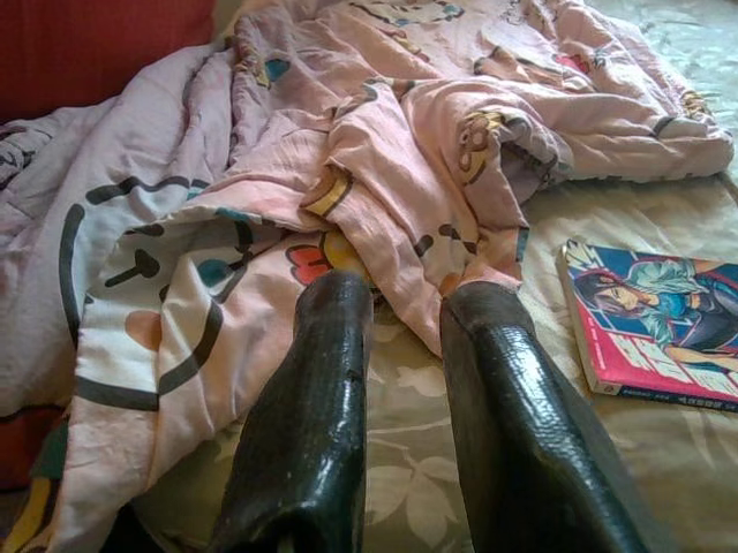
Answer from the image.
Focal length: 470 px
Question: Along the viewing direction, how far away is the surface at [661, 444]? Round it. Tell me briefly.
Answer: The depth is 31 cm.

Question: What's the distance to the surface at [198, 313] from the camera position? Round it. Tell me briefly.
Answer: The camera is 28 cm from the surface at [198, 313].

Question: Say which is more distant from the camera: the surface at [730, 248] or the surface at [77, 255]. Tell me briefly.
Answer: Probably the surface at [730, 248].

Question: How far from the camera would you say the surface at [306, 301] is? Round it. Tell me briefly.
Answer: 9 cm or so.

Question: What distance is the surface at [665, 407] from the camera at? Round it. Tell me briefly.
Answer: The surface at [665, 407] sits about 32 cm away.

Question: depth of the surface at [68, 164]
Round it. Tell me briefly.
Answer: Looks like 33 cm.

